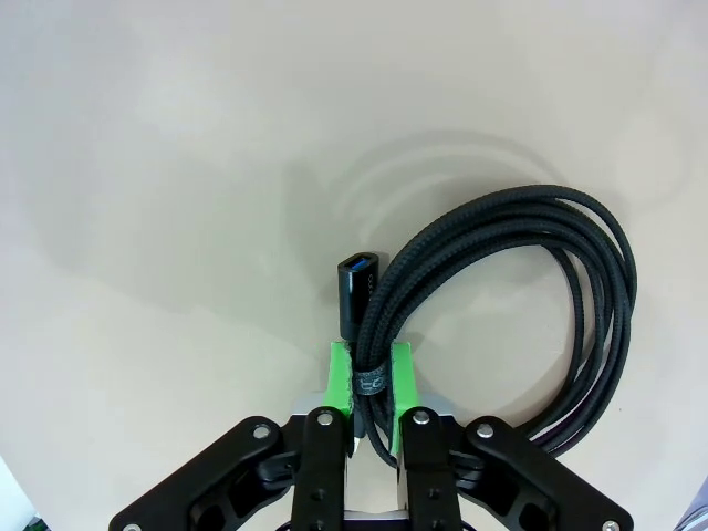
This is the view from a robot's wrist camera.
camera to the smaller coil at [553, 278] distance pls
Looks like 6.3in.
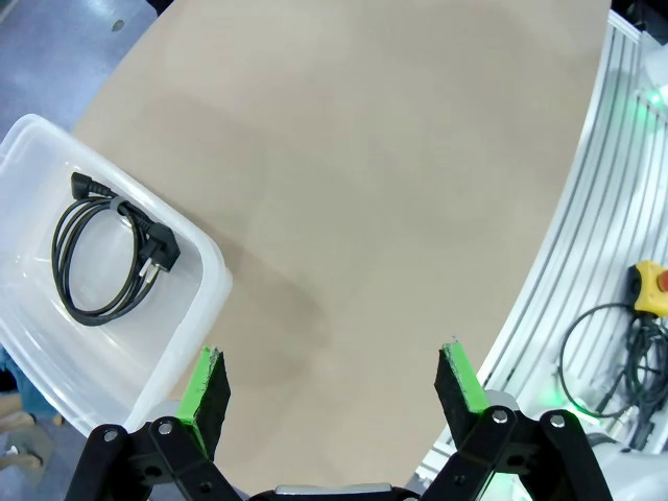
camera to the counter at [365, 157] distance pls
Looks like 15.5in.
